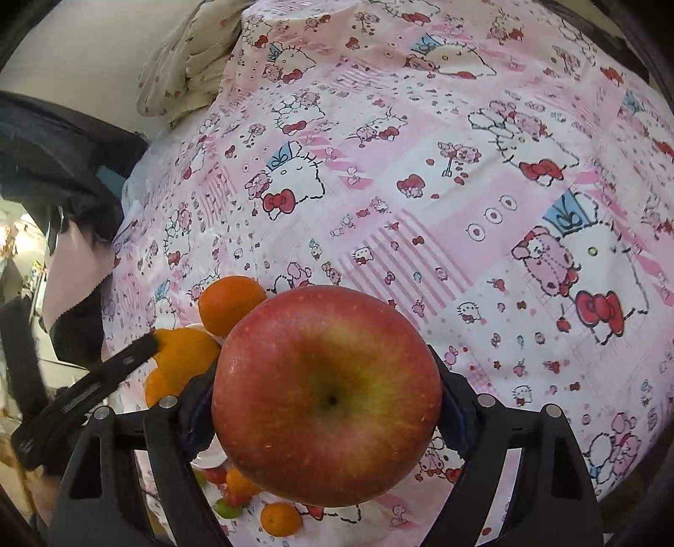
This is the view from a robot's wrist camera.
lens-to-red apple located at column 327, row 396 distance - 0.073m.
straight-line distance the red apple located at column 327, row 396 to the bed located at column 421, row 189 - 0.223m.
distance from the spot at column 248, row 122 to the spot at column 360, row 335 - 0.529m.
